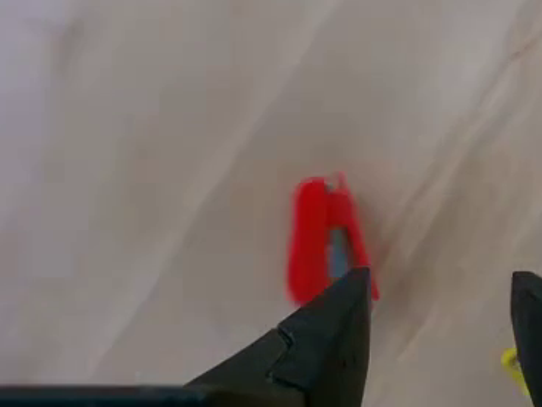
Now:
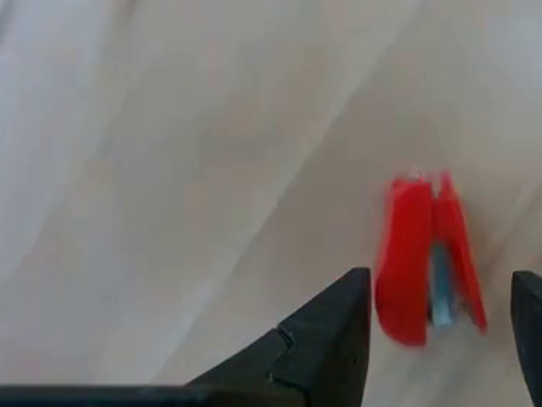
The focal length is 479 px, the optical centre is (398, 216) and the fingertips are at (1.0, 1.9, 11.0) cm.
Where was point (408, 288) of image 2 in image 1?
[313, 270]
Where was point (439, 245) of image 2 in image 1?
[336, 233]
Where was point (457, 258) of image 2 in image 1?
[351, 243]
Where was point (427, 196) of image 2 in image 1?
[324, 191]
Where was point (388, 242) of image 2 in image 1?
[294, 233]
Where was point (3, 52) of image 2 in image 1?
out of view
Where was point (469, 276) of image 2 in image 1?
[362, 258]
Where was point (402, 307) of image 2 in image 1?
[309, 285]
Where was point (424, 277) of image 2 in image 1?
[325, 261]
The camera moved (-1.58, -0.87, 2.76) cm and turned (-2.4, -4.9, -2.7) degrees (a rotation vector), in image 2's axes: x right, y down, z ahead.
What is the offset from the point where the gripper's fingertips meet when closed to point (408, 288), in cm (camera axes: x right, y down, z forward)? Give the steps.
In image 1: (313, 270)
Lens distortion: small
Corrected for the turn = (313, 270) rotated by (2.4, 4.9, 2.7) degrees = (353, 246)
Shift in x = 353 − 408 = -55 px
Pixels from centre = 353 − 398 = -45 px
Depth = (focal length × move right − pixels from centre × move ahead) ÷ shift = (479 × (-1.58) − (-45) × 2.76) ÷ (-55) = (-756.82 − (-124.2)) ÷ (-55) = -632.62 ÷ (-55) = 11.5 cm
Right of the camera = (x − centre x) × depth ÷ focal length = (408 − 398) × 11.5 ÷ 479 = 0.2 cm
Down from the camera = (y − centre y) × depth ÷ focal length = (288 − 216) × 11.5 ÷ 479 = 1.7 cm
Offset = (right, down, depth) − fingertips = (0.2, 1.7, 11.5) − (1.0, 1.9, 11.0) = (-0.8, -0.2, 0.5) cm
If I closed now, would that point be between the fingertips? maybe
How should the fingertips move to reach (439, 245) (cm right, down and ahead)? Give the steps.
In image 1: (336, 233)
Lens distortion: small
Corrected for the turn = (336, 233) rotated by (2.4, 4.9, 2.7) degrees = (377, 211)
Shift in x = 377 − 439 = -62 px
Pixels from centre = 377 − 398 = -21 px
Depth = (focal length × move right − pixels from centre × move ahead) ÷ shift = (479 × (-1.58) − (-21) × 2.76) ÷ (-62) = (-756.82 − (-57.96)) ÷ (-62) = -698.86 ÷ (-62) = 11.3 cm
Right of the camera = (x − centre x) × depth ÷ focal length = (439 − 398) × 11.3 ÷ 479 = 1.0 cm
Down from the camera = (y − centre y) × depth ÷ focal length = (245 − 216) × 11.3 ÷ 479 = 0.7 cm
Offset = (right, down, depth) − fingertips = (1.0, 0.7, 11.3) − (1.0, 1.9, 11.0) = (0.0, -1.2, 0.3) cm
If I closed now, would that point be between the fingertips? maybe
